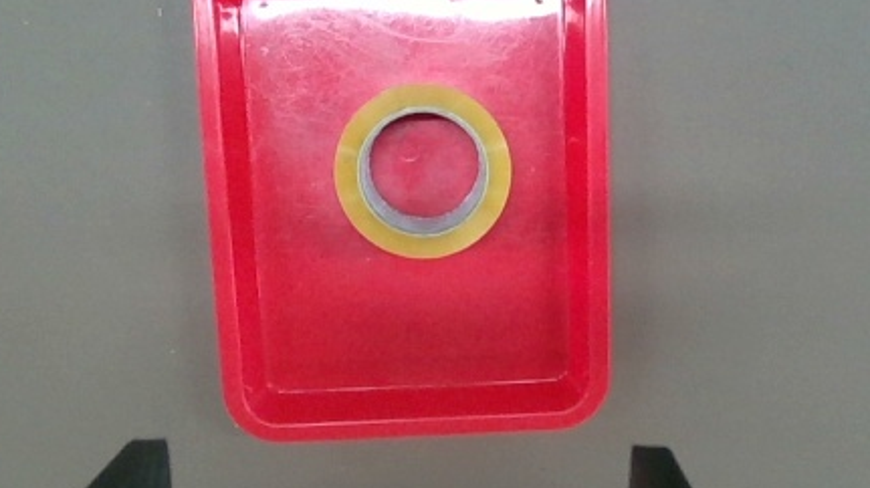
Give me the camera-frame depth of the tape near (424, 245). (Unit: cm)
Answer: 50.2 cm.
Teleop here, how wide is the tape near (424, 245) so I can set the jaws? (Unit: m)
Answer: 0.111 m.
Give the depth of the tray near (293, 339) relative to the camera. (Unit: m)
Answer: 0.558 m.
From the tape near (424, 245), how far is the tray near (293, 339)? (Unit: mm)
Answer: 133 mm.
